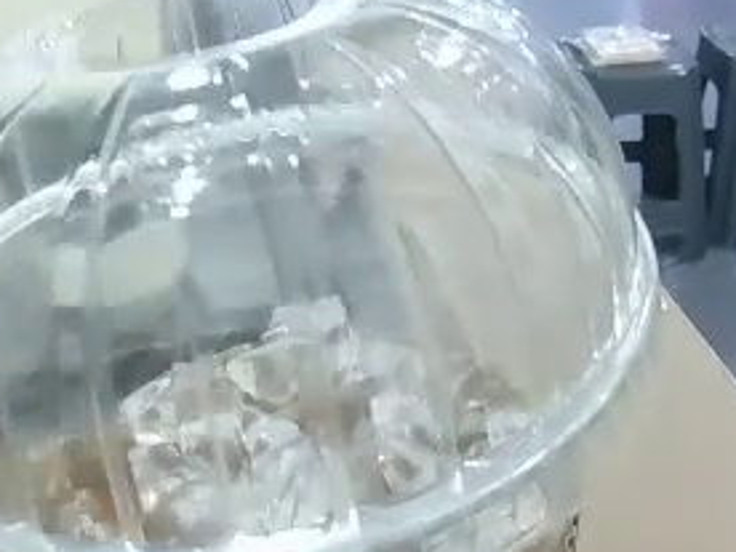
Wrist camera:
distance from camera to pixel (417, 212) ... 84mm
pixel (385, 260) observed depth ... 84mm
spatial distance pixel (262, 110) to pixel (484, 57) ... 24mm
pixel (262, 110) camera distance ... 84mm
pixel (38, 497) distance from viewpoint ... 84mm
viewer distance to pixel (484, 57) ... 93mm
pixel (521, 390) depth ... 85mm
